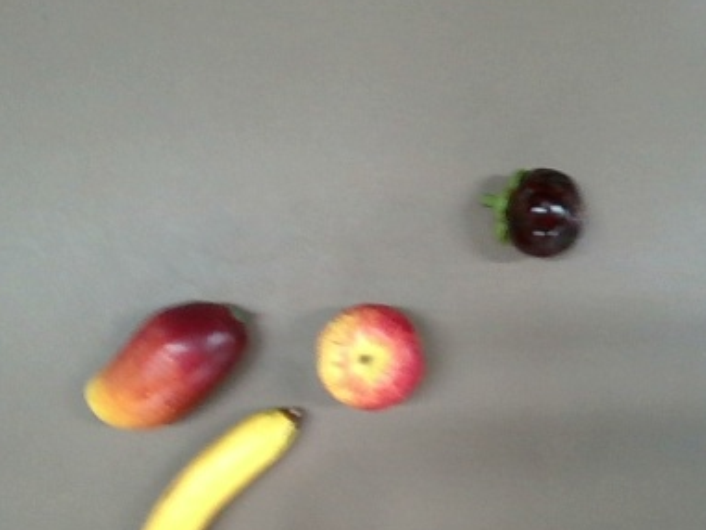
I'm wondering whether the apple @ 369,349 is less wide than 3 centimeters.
Nope

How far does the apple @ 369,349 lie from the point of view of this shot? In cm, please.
47.6 centimeters, roughly.

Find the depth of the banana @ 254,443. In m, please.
I'd estimate 0.510 meters.

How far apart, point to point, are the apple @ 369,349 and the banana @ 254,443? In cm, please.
It comes to 11.2 centimeters.

